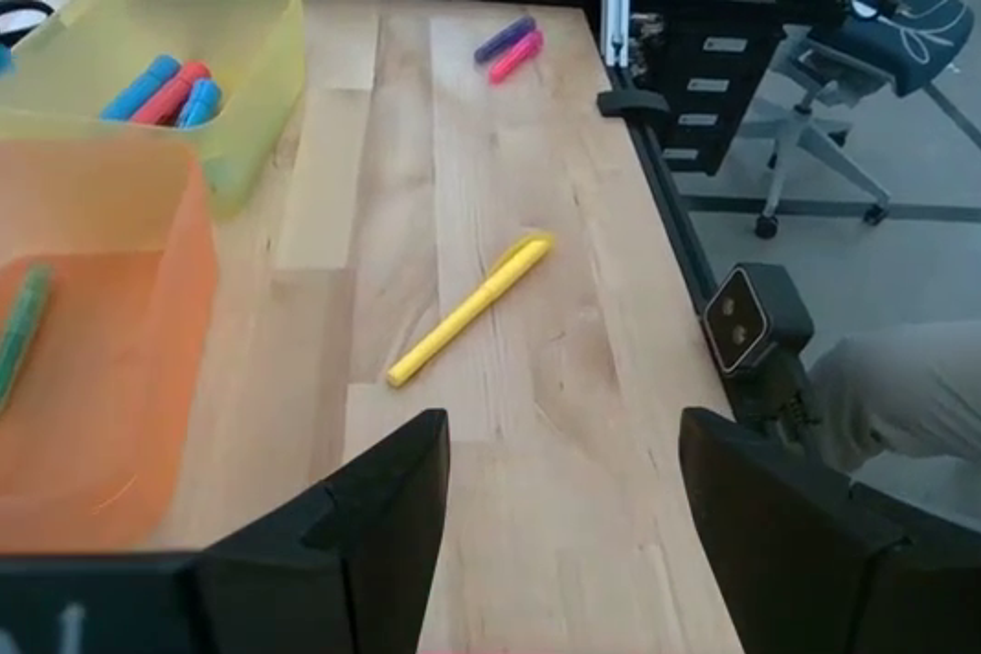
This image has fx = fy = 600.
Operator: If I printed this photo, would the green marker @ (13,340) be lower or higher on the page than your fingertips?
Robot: higher
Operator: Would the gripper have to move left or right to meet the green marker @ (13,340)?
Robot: left
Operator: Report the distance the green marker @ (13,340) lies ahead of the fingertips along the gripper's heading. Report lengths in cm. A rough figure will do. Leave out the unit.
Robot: 17
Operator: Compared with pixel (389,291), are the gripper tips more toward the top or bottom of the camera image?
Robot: bottom
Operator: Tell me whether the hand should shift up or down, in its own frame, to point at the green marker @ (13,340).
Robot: down
